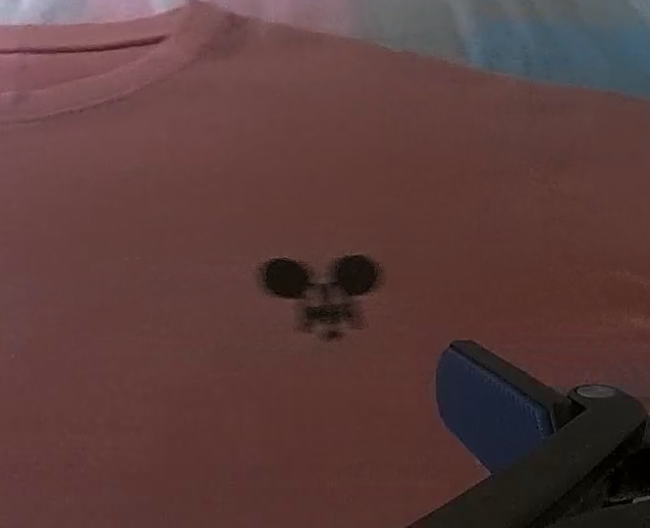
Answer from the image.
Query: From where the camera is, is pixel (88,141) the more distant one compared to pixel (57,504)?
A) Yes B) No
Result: A)
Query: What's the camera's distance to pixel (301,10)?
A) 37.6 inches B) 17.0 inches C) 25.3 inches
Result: B)
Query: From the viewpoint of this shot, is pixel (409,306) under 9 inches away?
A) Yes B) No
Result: B)
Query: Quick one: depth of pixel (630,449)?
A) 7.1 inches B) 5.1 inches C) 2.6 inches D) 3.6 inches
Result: D)
